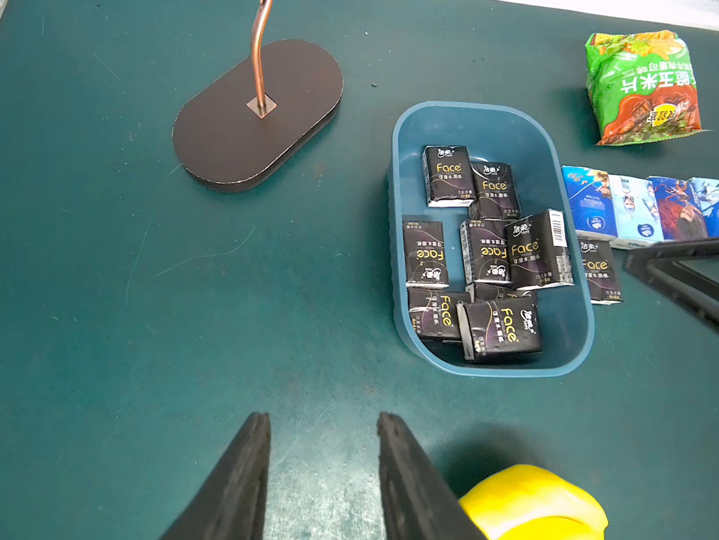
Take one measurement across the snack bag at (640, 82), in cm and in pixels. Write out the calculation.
Actual span ≈ 12.1 cm
Edges: (633, 34), (649, 141)
Span in pixels = √((649 − 633)² + (141 − 34)²) = 108 px
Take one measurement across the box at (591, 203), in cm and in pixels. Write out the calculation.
Actual span ≈ 7.7 cm
Edges: (584, 167), (598, 239)
Span in pixels = √((598 − 584)² + (239 − 167)²) = 73 px
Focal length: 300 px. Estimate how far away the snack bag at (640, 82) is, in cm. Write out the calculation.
Depth = focal length × actual span ÷ span in pixels = 300 × 12.1 ÷ 108 = 33.6 cm
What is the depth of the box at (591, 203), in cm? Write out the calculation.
Depth = focal length × actual span ÷ span in pixels = 300 × 7.7 ÷ 73 = 31.6 cm
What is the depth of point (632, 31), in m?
0.44
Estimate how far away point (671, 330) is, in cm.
31.5
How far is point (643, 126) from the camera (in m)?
0.35
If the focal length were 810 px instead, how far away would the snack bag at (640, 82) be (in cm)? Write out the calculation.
Depth = focal length × actual span ÷ span in pixels = 810 × 12.1 ÷ 108 = 90.8 cm
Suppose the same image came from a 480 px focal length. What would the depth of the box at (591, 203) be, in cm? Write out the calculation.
Depth = focal length × actual span ÷ span in pixels = 480 × 7.7 ÷ 73 = 50.6 cm
